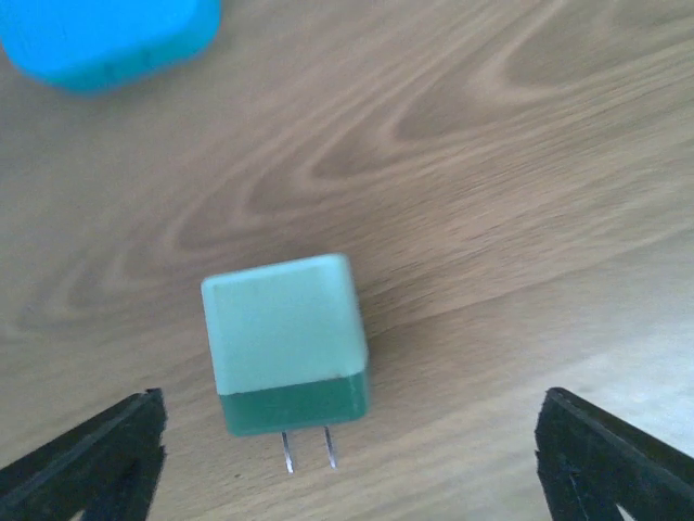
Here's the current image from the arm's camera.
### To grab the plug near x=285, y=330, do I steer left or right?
left

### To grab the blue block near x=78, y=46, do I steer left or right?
left

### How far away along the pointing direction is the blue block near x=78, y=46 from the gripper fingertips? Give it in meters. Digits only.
0.067

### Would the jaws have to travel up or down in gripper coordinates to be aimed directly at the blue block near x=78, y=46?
up

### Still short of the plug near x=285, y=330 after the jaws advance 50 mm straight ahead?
nope

